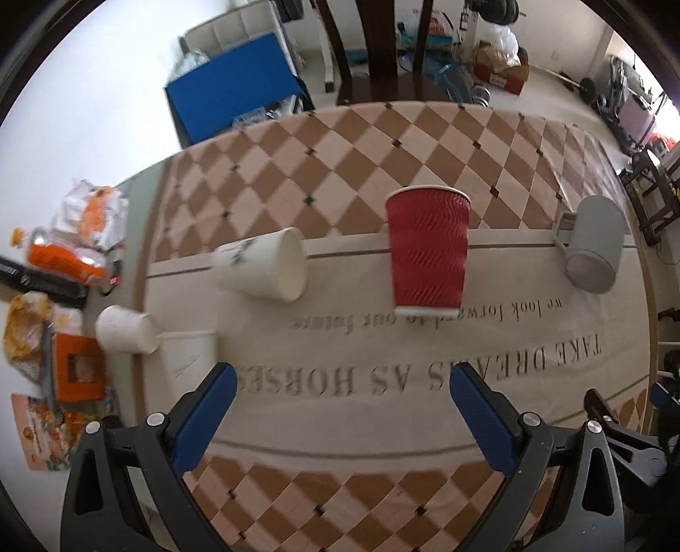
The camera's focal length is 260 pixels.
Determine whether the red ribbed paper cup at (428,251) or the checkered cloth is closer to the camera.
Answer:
the red ribbed paper cup
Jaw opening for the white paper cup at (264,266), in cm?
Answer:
around 6.2 cm
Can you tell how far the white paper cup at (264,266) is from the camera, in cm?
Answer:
around 22.5 cm
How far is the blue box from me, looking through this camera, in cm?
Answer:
around 67.6 cm
